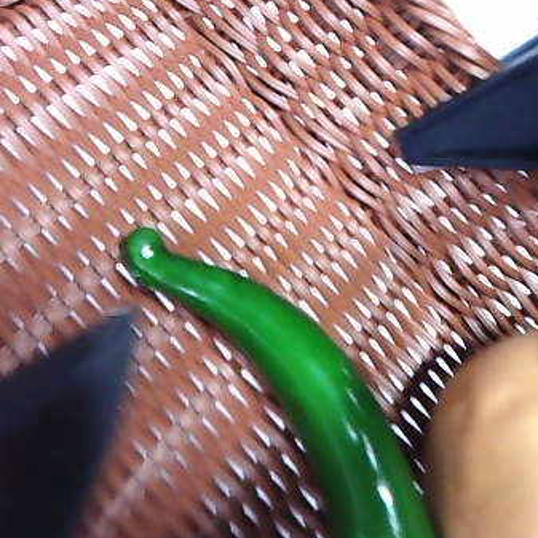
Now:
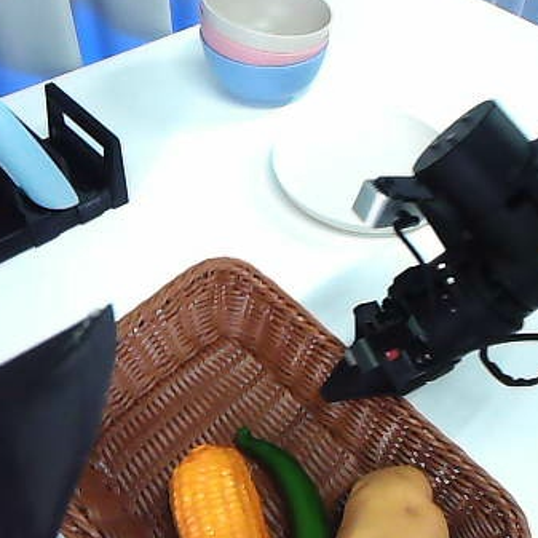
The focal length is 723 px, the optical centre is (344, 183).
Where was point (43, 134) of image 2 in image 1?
out of view
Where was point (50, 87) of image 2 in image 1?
out of view
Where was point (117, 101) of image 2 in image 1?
out of view
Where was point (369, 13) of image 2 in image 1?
out of view
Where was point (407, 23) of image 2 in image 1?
out of view
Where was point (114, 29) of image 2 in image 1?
out of view
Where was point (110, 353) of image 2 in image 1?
on the gripper
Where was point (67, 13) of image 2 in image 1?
out of view
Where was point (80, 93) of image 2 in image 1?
out of view
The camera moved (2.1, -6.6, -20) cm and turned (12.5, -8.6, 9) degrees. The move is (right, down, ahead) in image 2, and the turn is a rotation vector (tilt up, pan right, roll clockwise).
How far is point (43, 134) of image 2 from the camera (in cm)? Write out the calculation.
Match in image 1: out of view, so can't triangulate
Depth by eye: about 77.1 cm
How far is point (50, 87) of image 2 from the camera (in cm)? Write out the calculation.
Match in image 1: out of view, so can't triangulate
Depth by eye: about 71.0 cm
